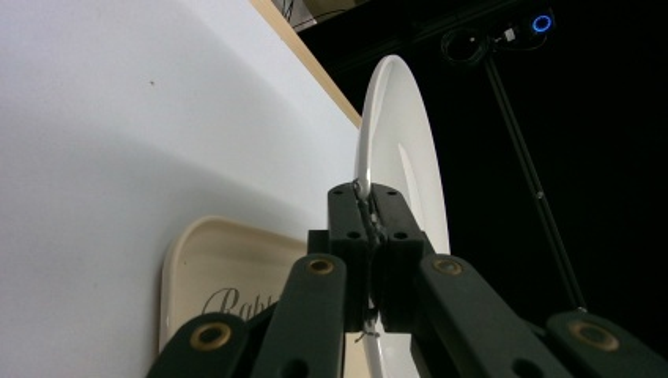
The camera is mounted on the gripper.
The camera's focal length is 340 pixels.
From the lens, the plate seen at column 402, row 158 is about 24.5 cm away.
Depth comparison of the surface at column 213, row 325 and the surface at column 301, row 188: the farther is the surface at column 301, row 188.
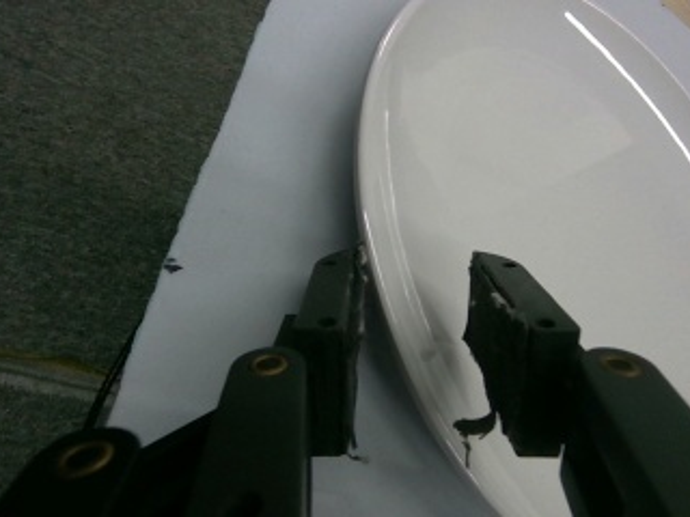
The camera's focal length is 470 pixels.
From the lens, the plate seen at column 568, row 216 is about 15.8 cm away.
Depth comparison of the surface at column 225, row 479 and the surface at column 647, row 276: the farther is the surface at column 647, row 276.
